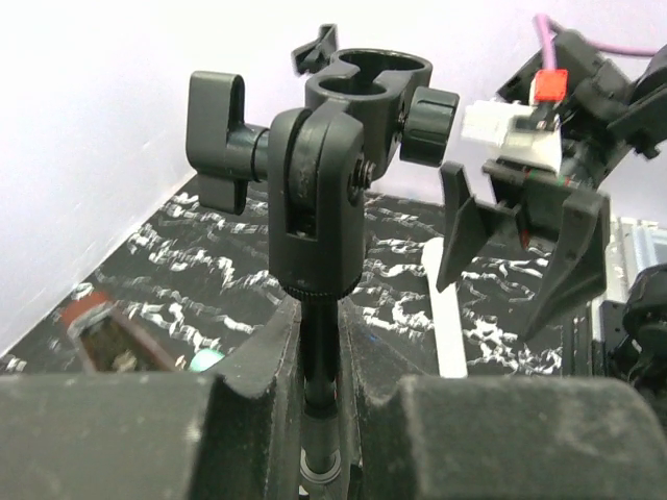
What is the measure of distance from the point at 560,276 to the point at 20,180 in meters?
0.648

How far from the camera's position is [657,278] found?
41.0 centimetres

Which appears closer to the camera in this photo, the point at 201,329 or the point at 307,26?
the point at 201,329

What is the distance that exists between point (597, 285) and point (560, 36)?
0.198 m

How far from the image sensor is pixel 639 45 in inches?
19.66

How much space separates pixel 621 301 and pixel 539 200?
35.4 centimetres

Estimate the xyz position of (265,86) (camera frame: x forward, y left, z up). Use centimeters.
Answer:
(74.6, 11.1, 30.5)

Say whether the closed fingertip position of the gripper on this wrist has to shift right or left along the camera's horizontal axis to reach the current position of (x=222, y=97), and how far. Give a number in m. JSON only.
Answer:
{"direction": "left", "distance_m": 0.021}

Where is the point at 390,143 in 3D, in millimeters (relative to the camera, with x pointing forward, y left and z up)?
(95, -15, 26)

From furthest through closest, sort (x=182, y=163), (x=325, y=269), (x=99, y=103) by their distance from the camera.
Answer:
1. (x=182, y=163)
2. (x=99, y=103)
3. (x=325, y=269)

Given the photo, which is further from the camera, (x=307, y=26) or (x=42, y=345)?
(x=307, y=26)

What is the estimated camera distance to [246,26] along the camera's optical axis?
683mm

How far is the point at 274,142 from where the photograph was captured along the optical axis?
0.081m

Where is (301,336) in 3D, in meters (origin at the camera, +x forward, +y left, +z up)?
(0.111, 0.007, -0.023)

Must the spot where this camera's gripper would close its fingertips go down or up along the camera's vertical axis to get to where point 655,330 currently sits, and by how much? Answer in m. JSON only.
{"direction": "down", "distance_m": 0.057}

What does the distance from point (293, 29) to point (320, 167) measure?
67.4 centimetres

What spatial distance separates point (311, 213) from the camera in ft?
0.279

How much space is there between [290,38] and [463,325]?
20.67 inches

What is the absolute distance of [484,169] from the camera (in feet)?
1.124

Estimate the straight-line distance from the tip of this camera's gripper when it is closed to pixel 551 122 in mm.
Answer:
227

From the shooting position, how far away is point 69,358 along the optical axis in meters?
0.552

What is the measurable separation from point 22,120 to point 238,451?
0.654 m

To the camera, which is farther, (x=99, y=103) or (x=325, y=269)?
(x=99, y=103)

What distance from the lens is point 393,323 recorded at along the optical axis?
555mm

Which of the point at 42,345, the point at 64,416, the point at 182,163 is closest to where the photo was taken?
the point at 64,416

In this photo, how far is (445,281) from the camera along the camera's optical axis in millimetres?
391

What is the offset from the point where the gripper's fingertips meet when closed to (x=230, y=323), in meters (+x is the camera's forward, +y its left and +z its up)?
(0.427, 0.132, -0.081)
